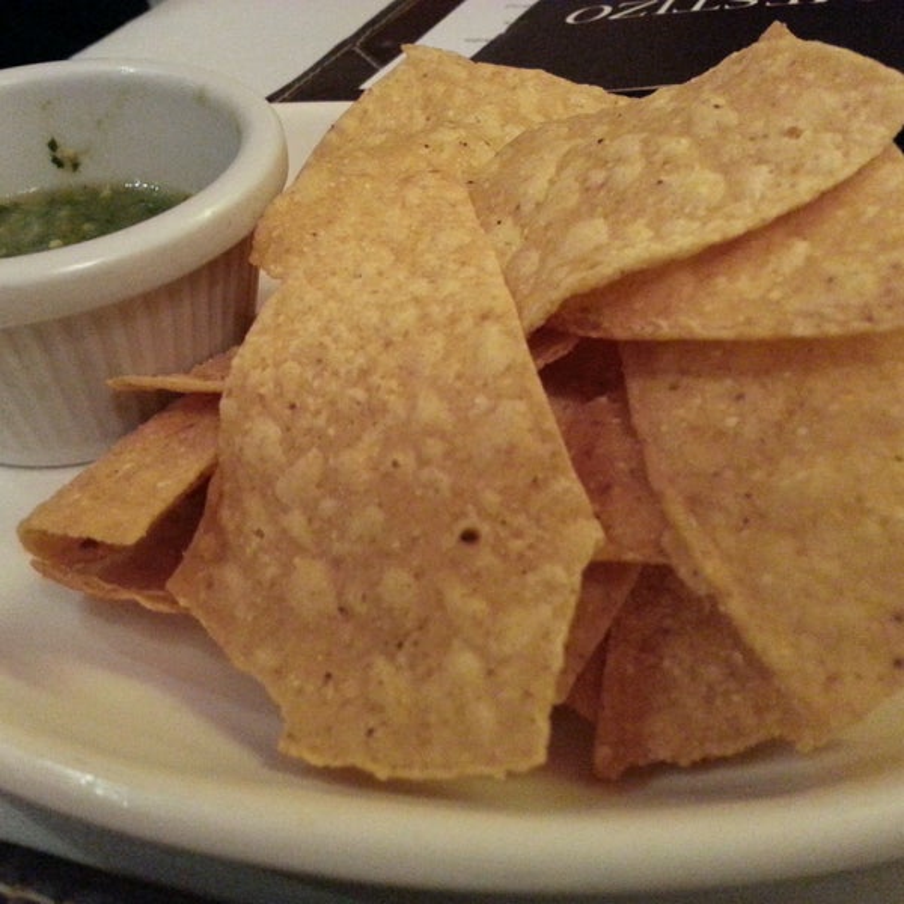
> How far away from the viewer does the spot at [695, 619] sit, in centimeters? Round it. Number only.
28
> Which one is more in the foreground, the spot at [65, 436] or the golden fried chip located at [392, 500]?
golden fried chip located at [392, 500]
> If I'm looking through this camera, how far away is the spot at [564, 237], in centimeters? Round it. Number only.
29
